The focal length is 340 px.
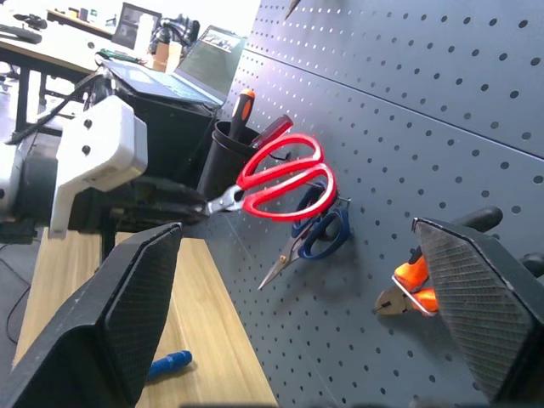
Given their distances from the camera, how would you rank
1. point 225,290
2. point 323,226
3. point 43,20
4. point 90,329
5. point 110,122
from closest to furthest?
point 90,329 → point 110,122 → point 323,226 → point 225,290 → point 43,20

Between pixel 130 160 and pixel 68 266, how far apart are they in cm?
41.5

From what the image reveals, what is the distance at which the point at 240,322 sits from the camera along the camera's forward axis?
52.7cm

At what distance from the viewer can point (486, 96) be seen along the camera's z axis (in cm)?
25.2

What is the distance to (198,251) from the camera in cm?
66.6

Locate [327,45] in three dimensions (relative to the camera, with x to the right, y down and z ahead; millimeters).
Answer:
(79, -206, 432)

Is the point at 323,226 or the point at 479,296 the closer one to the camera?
the point at 479,296

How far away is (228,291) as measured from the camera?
579 millimetres

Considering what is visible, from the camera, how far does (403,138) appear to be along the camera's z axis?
30.9 cm

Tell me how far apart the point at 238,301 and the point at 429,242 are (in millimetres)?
476

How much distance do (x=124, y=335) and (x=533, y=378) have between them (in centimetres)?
7.9

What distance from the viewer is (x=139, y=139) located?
0.20 m

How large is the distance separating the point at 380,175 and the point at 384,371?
0.590 feet

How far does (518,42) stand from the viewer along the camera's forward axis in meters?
0.24

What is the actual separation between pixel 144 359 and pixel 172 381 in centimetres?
38.3

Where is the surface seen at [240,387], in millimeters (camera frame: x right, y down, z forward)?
(-34, 235, 428)

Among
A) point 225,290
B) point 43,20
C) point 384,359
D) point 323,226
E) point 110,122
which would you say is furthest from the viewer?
point 43,20

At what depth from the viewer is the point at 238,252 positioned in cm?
56.5

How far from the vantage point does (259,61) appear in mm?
609

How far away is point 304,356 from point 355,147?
0.24m

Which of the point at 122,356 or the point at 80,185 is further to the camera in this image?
the point at 80,185

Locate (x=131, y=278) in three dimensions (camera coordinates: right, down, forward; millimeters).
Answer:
(-29, 16, 71)
